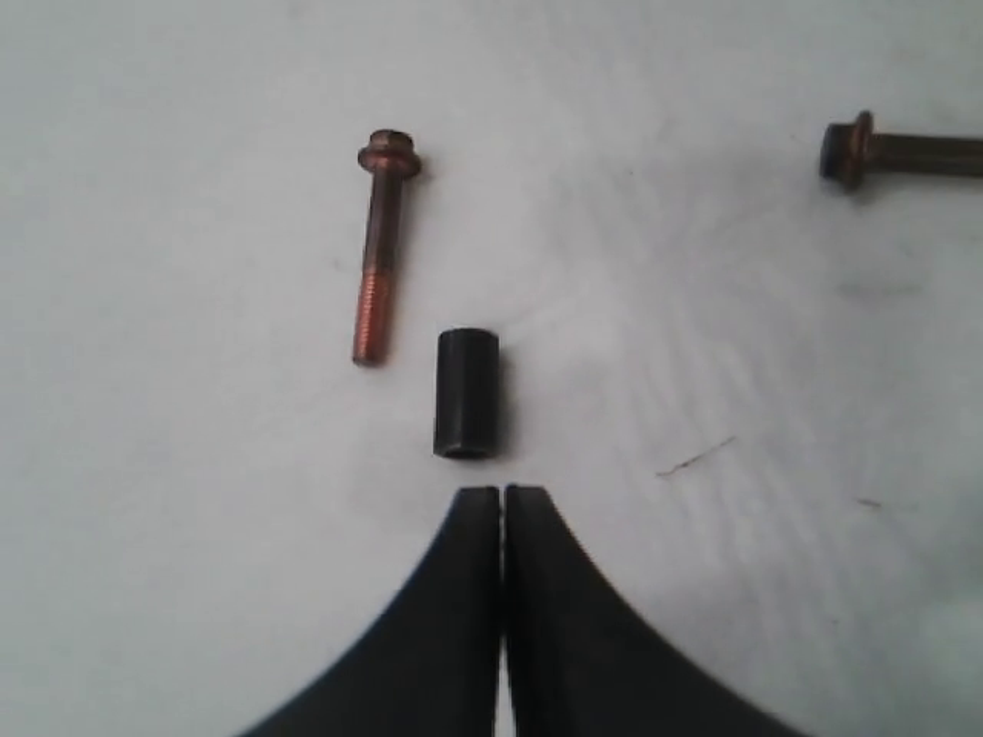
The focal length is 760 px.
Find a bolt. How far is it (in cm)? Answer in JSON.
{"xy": [390, 160], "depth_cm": 24.3}
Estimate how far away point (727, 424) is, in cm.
20.2
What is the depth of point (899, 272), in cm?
20.2
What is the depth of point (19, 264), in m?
0.292
